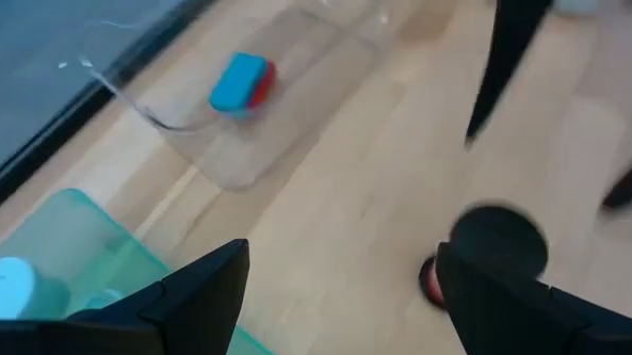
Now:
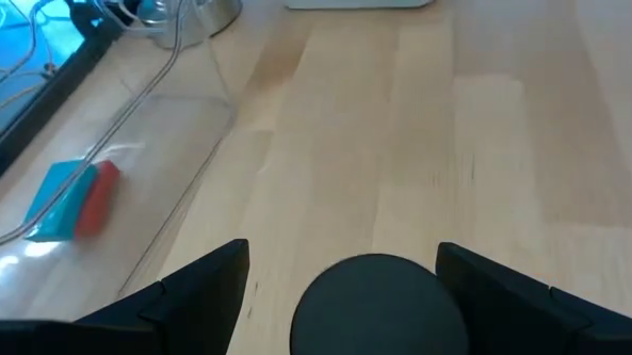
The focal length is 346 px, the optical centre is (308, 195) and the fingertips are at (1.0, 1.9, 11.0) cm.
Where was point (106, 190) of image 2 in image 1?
[267, 84]
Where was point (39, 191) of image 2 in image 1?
[227, 70]
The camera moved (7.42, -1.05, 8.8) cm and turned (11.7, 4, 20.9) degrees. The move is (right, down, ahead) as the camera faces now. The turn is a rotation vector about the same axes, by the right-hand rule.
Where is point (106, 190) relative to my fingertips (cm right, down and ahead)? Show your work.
Match in image 1: (267, 84)
Lens distortion: small
Without the rotation = (267, 84) rotated by (-11.7, -4, -20.9) degrees = (221, 181)
Disparity in x = 221 - 106 = 115 px
Pixels from centre = 221 - 308 = -87 px
Depth = (focal length * move right - pixels from centre * move ahead) / disparity = (346 * 7.42 - (-87) * 8.8) / 115 = (2567.32 - (-765.6)) / 115 = 3332.92 / 115 = 29.0 cm
Right of the camera ≈ -17.2 cm
Down from the camera ≈ -0.4 cm
Offset = (right, down, depth) - fingertips = (-17.2, -0.4, 29.0) - (1.0, 1.9, 11.0) = (-18.2, -2.3, 18.0) cm
Is that point where the fingertips would close? no
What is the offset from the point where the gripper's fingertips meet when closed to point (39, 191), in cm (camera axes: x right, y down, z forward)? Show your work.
Match in image 1: (227, 70)
Lens distortion: small
Without the rotation = (227, 70) rotated by (-11.7, -4, -20.9) degrees = (179, 182)
Disparity in x = 179 - 39 = 140 px
Pixels from centre = 179 - 308 = -129 px
Depth = (focal length * move right - pixels from centre * move ahead) / disparity = (346 * 7.42 - (-129) * 8.8) / 140 = (2567.32 - (-1135.2)) / 140 = 3702.52 / 140 = 26.4 cm
Right of the camera ≈ -20.8 cm
Down from the camera ≈ -0.3 cm
Offset = (right, down, depth) - fingertips = (-20.8, -0.3, 26.4) - (1.0, 1.9, 11.0) = (-21.8, -2.2, 15.4) cm
Is that point where the fingertips would close? no
